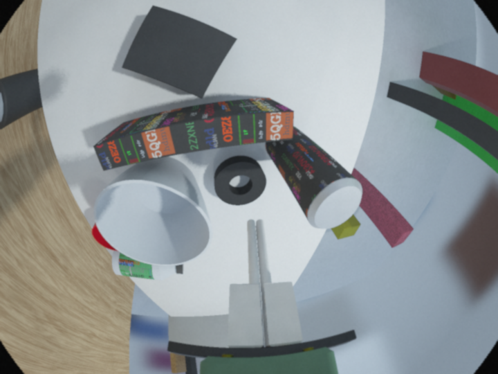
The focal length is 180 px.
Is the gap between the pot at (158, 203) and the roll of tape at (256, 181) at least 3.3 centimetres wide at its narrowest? No
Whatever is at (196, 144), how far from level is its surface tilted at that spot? 0°
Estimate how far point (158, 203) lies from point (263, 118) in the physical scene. 20.4 centimetres
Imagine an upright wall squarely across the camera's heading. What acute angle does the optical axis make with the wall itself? 38°
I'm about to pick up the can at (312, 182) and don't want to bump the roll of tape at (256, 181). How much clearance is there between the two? 1.8 centimetres
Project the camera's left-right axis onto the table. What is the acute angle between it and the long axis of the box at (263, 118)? 3°
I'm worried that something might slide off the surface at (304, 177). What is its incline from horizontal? 90°
